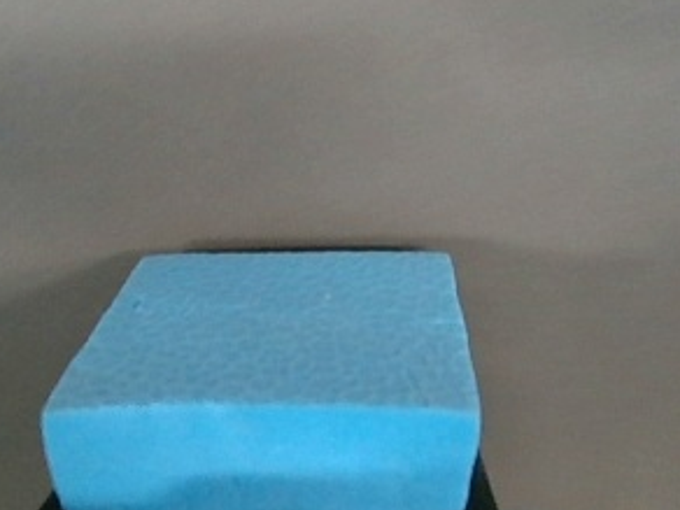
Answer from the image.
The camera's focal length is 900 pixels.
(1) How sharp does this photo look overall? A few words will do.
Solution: Slightly soft and grainy
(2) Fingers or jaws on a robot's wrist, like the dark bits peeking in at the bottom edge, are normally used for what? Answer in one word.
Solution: Gripping
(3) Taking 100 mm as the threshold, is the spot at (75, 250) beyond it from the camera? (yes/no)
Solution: Yes.
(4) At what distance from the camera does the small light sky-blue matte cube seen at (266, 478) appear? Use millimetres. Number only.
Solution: 129
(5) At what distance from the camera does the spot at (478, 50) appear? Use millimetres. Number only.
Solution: 168
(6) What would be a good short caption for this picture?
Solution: Blue foam-like block up close
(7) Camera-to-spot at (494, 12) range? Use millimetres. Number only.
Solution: 166
